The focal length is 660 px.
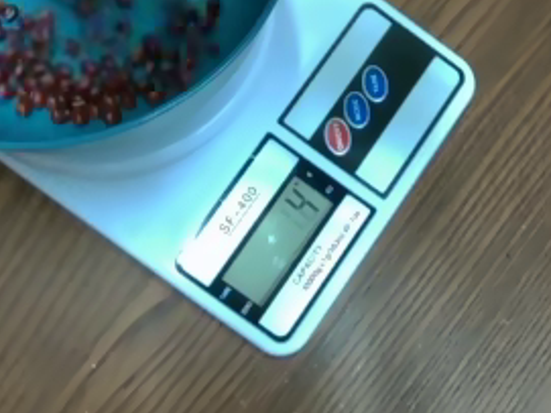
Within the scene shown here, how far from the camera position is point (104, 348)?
0.28 meters

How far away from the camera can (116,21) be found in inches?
10.43

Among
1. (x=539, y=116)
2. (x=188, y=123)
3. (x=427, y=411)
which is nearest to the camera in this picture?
(x=188, y=123)

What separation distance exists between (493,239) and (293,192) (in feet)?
0.30

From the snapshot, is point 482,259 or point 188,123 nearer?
point 188,123

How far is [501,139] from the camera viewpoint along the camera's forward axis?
0.976ft

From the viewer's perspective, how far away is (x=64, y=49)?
262mm

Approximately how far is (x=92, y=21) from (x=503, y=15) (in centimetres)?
18.7

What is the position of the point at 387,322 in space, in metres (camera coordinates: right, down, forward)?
(0.048, 0.050, 0.283)

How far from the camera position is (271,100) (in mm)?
276

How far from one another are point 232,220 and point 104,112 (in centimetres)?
6.6

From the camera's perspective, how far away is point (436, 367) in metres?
0.28

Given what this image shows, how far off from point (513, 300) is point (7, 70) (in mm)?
230

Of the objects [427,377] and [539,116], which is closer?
[427,377]

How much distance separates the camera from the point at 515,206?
0.958 ft

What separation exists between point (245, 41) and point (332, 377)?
15.0cm

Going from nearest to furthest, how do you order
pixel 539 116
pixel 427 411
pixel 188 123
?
pixel 188 123 < pixel 427 411 < pixel 539 116

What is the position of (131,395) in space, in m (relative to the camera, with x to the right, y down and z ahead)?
(-0.060, 0.079, 0.278)

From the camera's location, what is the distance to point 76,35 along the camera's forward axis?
0.864 ft

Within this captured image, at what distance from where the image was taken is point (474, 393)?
0.28 metres

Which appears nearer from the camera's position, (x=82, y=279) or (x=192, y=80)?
(x=192, y=80)

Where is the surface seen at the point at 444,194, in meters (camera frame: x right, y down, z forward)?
(0.075, -0.006, 0.293)

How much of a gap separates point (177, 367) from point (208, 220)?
64 mm
